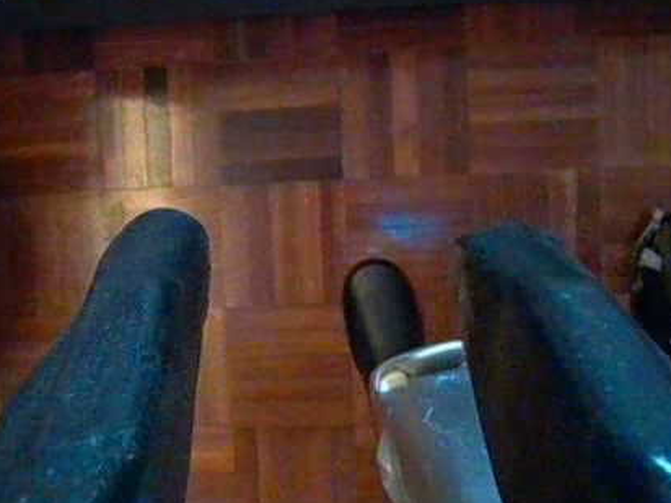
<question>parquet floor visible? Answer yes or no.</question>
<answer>Yes</answer>
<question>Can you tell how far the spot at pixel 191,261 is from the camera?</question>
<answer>About 8.5 cm</answer>
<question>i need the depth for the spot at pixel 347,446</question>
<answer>About 69.7 cm</answer>
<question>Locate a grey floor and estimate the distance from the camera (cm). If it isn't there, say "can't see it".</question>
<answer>can't see it</answer>
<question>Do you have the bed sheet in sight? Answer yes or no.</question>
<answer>No</answer>
